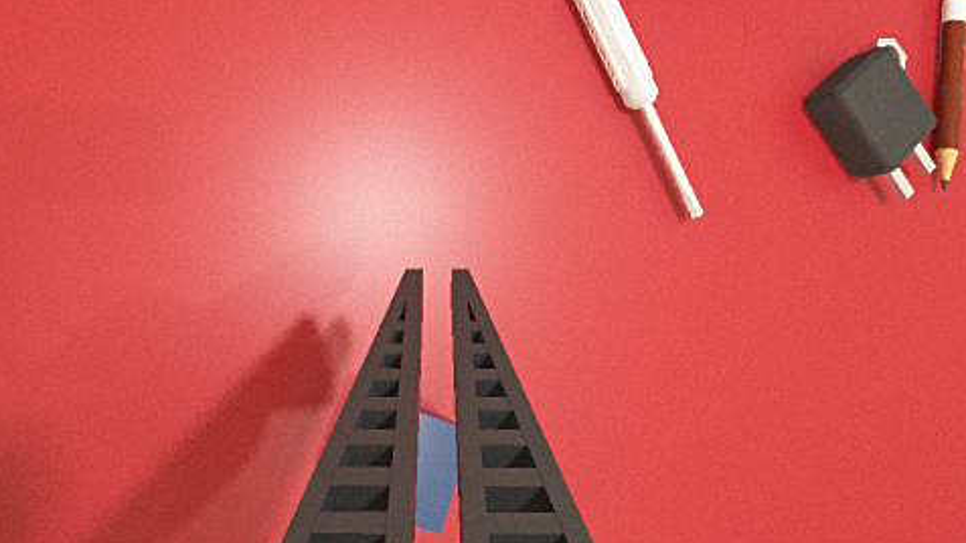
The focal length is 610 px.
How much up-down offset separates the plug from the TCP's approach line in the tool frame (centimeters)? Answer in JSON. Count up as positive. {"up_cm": 0.6}
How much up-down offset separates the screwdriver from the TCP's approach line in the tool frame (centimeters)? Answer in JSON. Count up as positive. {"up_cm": 3.4}
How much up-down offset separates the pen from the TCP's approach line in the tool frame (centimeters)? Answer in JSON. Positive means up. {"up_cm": 2.1}
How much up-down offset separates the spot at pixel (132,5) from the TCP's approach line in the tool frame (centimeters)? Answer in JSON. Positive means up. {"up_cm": 6.1}
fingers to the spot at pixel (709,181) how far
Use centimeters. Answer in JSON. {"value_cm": 17.1}
